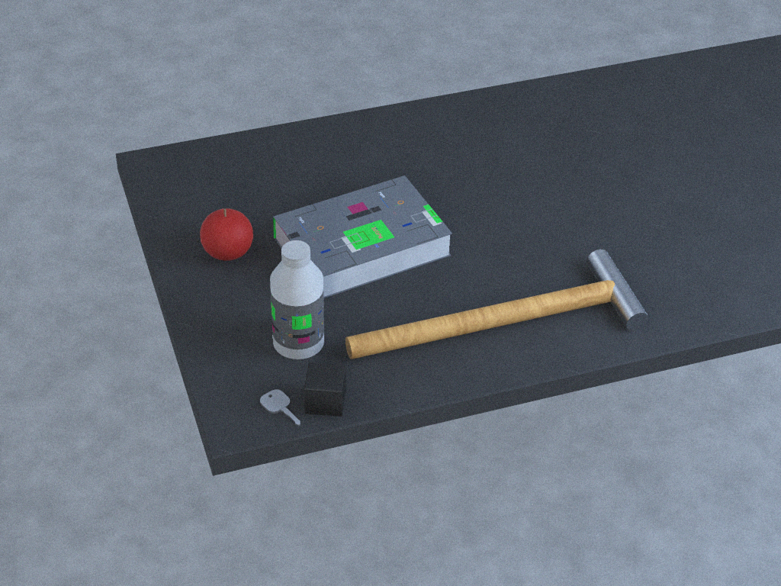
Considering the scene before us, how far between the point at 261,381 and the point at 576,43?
213.8cm

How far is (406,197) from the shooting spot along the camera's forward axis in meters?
1.805

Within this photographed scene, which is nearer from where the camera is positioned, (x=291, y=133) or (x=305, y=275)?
(x=305, y=275)

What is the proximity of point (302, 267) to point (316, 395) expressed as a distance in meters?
0.134

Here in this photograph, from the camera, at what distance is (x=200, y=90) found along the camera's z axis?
340.9 centimetres

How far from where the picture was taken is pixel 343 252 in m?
1.731

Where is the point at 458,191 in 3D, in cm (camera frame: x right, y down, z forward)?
(8.4, -12.4, 186.9)

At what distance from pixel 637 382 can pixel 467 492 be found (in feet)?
1.361

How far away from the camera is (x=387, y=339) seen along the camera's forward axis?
64.93 inches

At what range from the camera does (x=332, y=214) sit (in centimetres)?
178.0

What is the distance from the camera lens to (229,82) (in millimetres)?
3432

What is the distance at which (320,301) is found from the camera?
5.311 feet

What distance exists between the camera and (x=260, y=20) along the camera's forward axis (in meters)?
3.616

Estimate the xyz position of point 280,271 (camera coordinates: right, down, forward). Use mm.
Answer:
(-116, -23, 1594)

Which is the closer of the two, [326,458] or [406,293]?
[406,293]

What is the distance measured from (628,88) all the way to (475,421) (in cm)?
85.5
